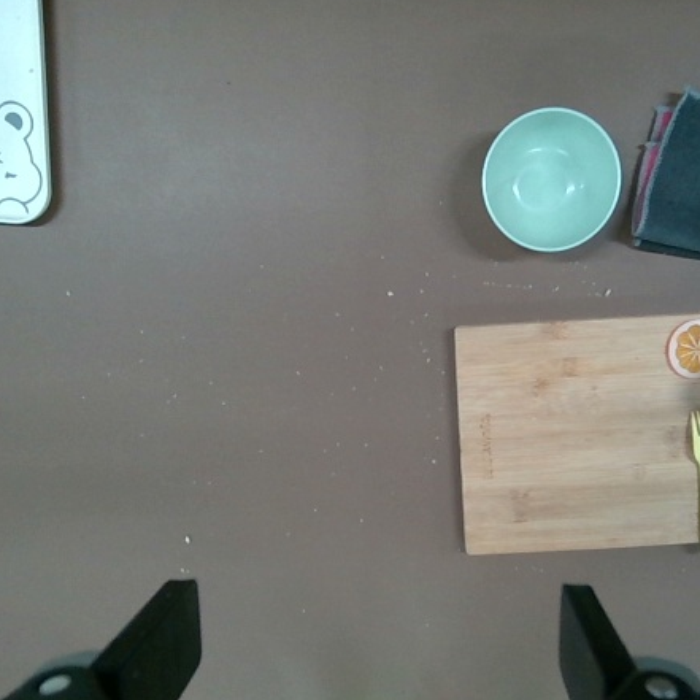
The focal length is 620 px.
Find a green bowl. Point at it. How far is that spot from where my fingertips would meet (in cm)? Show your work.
Where the fingertips would meet: pixel (385, 599), depth ≈ 16.4 cm
Green bowl: pixel (551, 170), depth ≈ 55.9 cm
Ahead = object depth − fingertip depth = 55.9 − 16.4 = 39.5 cm
Right of the fingertips ≈ 12.5 cm
Down from the fingertips ≈ -24.7 cm
Straight-line distance = √(ahead² + right² + down²) = √(39.5² + 12.5² + (-24.7)²) = 48.2 cm
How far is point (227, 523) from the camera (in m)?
0.647
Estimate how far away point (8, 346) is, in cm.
61.4
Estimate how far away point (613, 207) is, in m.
0.525
